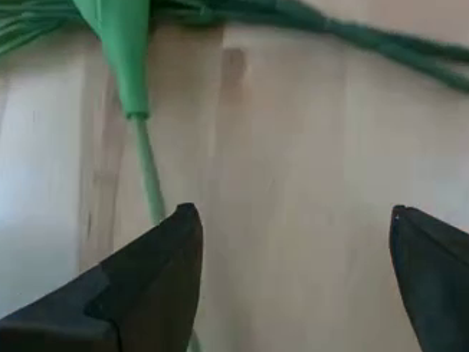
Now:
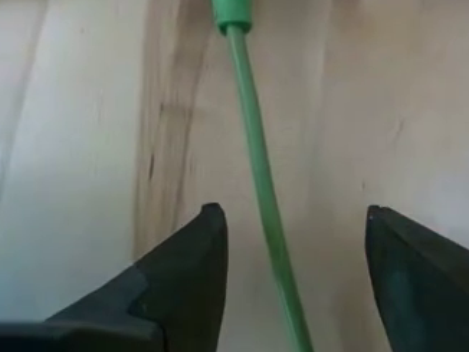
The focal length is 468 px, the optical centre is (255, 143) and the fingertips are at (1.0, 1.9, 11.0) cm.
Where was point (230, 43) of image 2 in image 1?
[134, 129]
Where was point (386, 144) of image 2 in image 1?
[265, 194]
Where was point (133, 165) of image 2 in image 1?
[75, 223]
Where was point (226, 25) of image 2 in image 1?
[130, 114]
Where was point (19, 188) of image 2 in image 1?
out of view
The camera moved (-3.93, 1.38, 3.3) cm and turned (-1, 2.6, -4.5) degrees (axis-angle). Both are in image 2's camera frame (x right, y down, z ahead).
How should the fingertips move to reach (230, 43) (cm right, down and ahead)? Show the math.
In image 1: (134, 129)
Lens distortion: small
Without the rotation = (134, 129) rotated by (1, -2.6, 4.5) degrees = (113, 110)
Disparity in x = 113 - 230 = -117 px
Pixels from centre = 113 - 255 = -142 px
Depth = (focal length × move right - pixels from centre × move ahead) / disparity = (468 × (-3.93) - (-142) × 3.3) / (-117) = (-1839.24 - (-468.6)) / (-117) = -1370.64 / (-117) = 11.7 cm
Right of the camera = (x - centre x) × depth / focal length = (230 - 255) × 11.7 / 468 = -0.6 cm
Down from the camera = (y - centre y) × depth / focal length = (43 - 143) × 11.7 / 468 = -2.5 cm
From the fingertips = (right, down, depth) - fingertips = (-0.6, -2.5, 11.7) - (1.0, 1.9, 11.0) = (-1.6, -4.4, 0.7) cm
Would closing now pinch that exact spot? no
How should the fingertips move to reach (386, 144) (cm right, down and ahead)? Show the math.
In image 1: (265, 194)
Lens distortion: small
Without the rotation = (265, 194) rotated by (1, -2.6, 4.5) degrees = (240, 186)
Disparity in x = 240 - 386 = -146 px
Pixels from centre = 240 - 255 = -15 px
Depth = (focal length × move right - pixels from centre × move ahead) / disparity = (468 × (-3.93) - (-15) × 3.3) / (-146) = (-1839.24 - (-49.5)) / (-146) = -1789.74 / (-146) = 12.3 cm
Right of the camera = (x - centre x) × depth / focal length = (386 - 255) × 12.3 / 468 = 3.4 cm
Down from the camera = (y - centre y) × depth / focal length = (144 - 143) × 12.3 / 468 = 0.0 cm
From the fingertips = (right, down, depth) - fingertips = (3.4, 0.0, 12.3) - (1.0, 1.9, 11.0) = (2.4, -1.9, 1.3) cm
Would closing now pinch that exact spot? no
